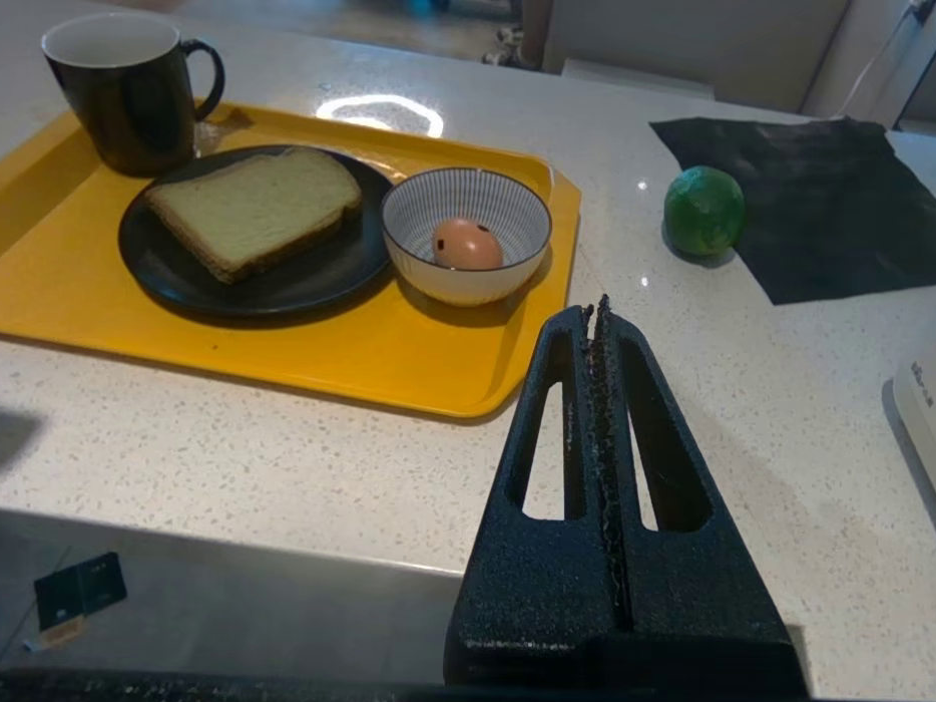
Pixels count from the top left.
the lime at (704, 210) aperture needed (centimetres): 6.3
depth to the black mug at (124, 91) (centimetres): 46.5
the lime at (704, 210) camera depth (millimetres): 498
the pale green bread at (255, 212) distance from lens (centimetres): 47.4
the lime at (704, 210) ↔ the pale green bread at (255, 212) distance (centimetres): 34.1
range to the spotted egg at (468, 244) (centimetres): 44.4
